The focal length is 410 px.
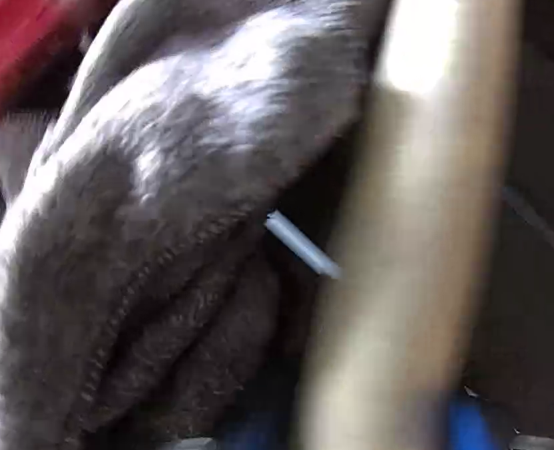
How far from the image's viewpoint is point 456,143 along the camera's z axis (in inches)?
3.70

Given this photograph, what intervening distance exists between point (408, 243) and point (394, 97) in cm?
3.9

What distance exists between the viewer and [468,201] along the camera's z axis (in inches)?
3.66

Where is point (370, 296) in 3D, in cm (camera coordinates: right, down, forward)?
(2.2, 1.7, 9.4)

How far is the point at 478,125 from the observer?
3.73 inches

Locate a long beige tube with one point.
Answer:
(408, 239)

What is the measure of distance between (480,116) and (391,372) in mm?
68

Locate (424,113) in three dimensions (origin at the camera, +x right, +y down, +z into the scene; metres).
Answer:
(0.036, -0.029, 0.097)

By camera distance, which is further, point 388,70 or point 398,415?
point 388,70

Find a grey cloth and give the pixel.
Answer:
(141, 199)

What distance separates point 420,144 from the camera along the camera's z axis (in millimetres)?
96

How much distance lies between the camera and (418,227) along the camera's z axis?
9.2 centimetres

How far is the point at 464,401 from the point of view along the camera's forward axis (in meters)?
0.089

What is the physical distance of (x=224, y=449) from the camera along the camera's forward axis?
0.081m

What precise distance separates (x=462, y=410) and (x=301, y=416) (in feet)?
0.134

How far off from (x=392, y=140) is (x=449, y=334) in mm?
50

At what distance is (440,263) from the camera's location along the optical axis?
0.296 feet
